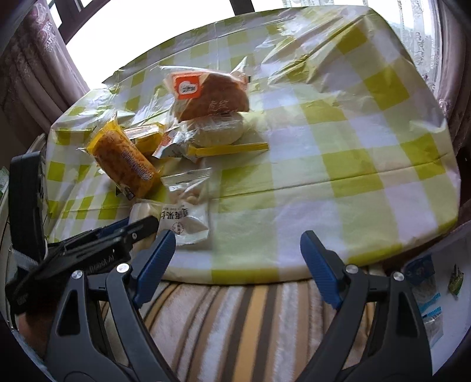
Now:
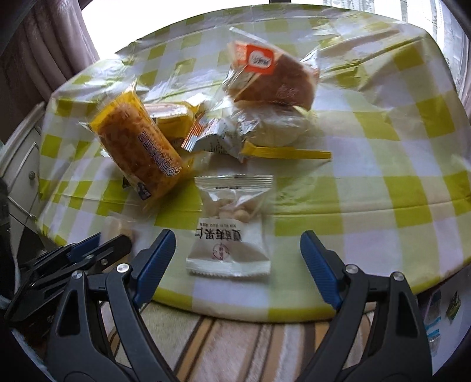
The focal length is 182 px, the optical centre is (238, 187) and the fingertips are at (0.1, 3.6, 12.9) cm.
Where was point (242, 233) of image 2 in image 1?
[189, 211]
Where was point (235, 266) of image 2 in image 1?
[187, 237]
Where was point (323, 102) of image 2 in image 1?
[273, 100]
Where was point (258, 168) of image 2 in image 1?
[208, 164]
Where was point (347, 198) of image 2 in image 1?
[281, 177]
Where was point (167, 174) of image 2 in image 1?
[144, 179]
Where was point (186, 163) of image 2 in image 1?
[158, 169]
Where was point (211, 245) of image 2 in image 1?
[171, 223]
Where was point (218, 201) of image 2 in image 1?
[175, 191]
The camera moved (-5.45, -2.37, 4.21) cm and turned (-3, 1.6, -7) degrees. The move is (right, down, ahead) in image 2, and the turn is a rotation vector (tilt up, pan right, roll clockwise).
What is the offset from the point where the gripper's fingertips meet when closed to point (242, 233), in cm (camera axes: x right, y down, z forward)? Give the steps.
Match in image 1: (189, 211)
Lens distortion: small
Corrected for the turn = (189, 211) rotated by (3, -1.6, 7) degrees = (182, 195)
Shift in x = 182 - 242 = -60 px
Pixels from centre = 182 - 238 = -56 px
Depth = (focal length * move right - pixels from centre * move ahead) / shift = (182 * (-5.45) - (-56) * 4.21) / (-60) = (-991.9 - (-235.76)) / (-60) = -756.14 / (-60) = 12.6 cm
Right of the camera = (x - centre x) * depth / focal length = (242 - 238) * 12.6 / 182 = 0.3 cm
Down from the camera = (y - centre y) * depth / focal length = (233 - 187) * 12.6 / 182 = 3.2 cm
Offset = (right, down, depth) - fingertips = (0.3, 3.2, 12.6) - (0.1, 3.6, 12.9) = (0.2, -0.4, -0.3) cm
Between the fingers? yes
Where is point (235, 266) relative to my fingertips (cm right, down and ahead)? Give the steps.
Match in image 1: (187, 237)
Lens distortion: small
Corrected for the turn = (187, 237) rotated by (3, -1.6, 7) degrees = (177, 220)
Shift in x = 177 - 235 = -58 px
Pixels from centre = 177 - 238 = -61 px
Depth = (focal length * move right - pixels from centre * move ahead) / shift = (182 * (-5.45) - (-61) * 4.21) / (-58) = (-991.9 - (-256.81)) / (-58) = -735.09 / (-58) = 12.7 cm
Right of the camera: about -0.3 cm
Down from the camera: about 5.9 cm
Offset = (right, down, depth) - fingertips = (-0.3, 5.9, 12.7) - (0.1, 3.6, 12.9) = (-0.4, 2.3, -0.2) cm
Between the fingers? no
